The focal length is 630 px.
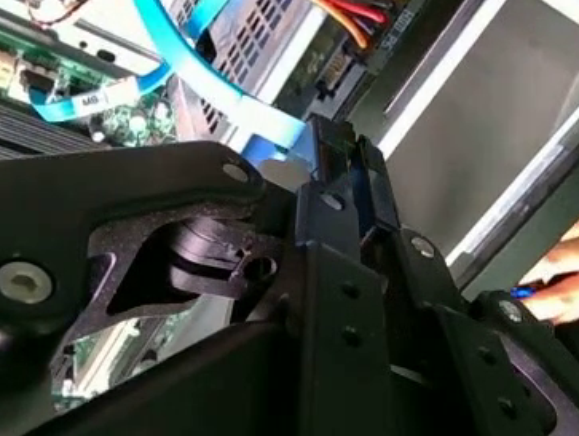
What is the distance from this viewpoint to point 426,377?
0.097 metres

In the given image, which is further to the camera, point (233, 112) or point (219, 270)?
point (233, 112)

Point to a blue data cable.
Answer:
[155,16]

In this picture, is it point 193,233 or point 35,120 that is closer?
point 193,233

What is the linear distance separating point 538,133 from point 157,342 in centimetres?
28.7

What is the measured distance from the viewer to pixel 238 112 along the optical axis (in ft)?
0.499

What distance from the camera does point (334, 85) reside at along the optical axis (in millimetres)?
173

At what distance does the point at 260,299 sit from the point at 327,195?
0.027 m

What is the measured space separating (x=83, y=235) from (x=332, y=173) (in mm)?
65

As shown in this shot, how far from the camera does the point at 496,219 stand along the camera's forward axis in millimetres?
201

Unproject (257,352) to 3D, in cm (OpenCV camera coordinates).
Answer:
(-0.4, 1.8, 8.6)

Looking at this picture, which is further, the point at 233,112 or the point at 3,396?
the point at 233,112

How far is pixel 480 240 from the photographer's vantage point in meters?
0.205

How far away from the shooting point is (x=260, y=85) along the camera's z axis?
18.0 centimetres

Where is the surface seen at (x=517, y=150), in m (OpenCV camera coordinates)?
(0.080, -0.024, 0.221)

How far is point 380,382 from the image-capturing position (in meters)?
0.079

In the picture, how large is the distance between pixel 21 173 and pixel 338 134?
84 mm

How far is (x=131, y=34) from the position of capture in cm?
29.6
